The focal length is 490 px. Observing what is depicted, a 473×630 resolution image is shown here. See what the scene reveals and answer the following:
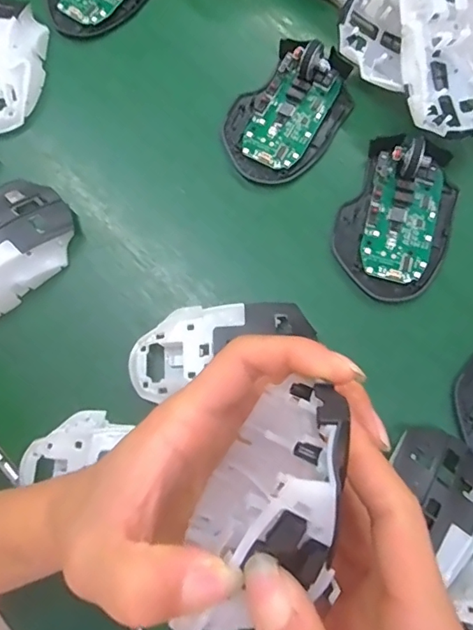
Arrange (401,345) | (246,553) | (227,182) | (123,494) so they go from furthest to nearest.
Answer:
(227,182) → (401,345) → (123,494) → (246,553)

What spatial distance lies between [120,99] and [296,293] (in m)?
0.20

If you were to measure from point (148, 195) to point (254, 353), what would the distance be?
20.5 cm

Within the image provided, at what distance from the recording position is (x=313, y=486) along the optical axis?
0.487 ft

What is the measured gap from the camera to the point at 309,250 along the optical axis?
330 millimetres

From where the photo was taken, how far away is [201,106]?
0.36 meters

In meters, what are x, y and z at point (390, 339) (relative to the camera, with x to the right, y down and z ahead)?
(0.100, 0.015, 0.315)

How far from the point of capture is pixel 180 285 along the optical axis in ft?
1.10

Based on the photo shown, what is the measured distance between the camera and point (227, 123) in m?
0.36

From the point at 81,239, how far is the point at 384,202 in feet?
0.70

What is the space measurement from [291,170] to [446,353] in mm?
162

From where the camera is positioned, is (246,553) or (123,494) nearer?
(246,553)

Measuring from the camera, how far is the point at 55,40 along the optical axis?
0.39m

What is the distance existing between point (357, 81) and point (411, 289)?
16.4cm

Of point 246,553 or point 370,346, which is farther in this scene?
point 370,346

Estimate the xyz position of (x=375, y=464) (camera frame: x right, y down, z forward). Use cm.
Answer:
(4.8, 5.1, 17.1)

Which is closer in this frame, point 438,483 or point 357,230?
point 438,483

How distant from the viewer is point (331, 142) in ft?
1.14

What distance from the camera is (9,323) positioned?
345 mm

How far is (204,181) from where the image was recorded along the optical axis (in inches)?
13.74

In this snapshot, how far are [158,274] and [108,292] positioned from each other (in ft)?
0.12

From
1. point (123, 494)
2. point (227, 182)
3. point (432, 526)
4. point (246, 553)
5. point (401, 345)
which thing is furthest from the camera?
point (227, 182)

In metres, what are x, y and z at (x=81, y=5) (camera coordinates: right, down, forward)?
(-0.122, -0.245, 0.384)
